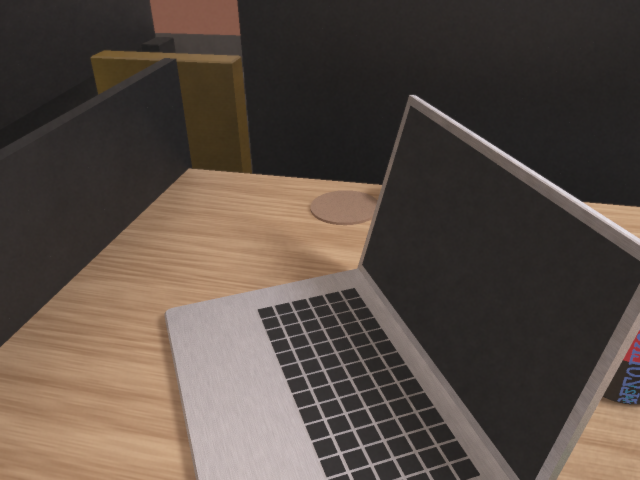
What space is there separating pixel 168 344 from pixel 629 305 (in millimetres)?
433

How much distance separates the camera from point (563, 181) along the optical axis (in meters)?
1.20

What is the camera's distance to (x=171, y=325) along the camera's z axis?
2.094 ft

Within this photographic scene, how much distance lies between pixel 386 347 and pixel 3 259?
39.6 cm

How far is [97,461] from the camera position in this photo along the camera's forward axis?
506 mm

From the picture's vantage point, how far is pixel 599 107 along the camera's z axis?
111.2cm

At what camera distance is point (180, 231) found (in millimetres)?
831

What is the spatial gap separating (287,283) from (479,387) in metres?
0.27

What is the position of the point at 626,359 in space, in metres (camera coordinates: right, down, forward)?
(0.258, 0.100, 0.517)

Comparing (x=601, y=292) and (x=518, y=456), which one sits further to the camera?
(x=518, y=456)

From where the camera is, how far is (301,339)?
612 millimetres

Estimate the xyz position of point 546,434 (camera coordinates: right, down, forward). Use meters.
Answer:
(0.160, 0.137, 0.434)

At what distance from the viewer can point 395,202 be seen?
2.124 feet

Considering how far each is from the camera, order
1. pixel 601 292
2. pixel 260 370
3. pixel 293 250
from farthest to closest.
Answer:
pixel 293 250 → pixel 260 370 → pixel 601 292

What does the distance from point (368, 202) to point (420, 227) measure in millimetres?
285

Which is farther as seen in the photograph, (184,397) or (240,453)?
(184,397)

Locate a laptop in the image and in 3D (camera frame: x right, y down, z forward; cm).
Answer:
(420,332), at (9.6, 8.9, 59.0)

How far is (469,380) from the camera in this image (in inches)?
20.34
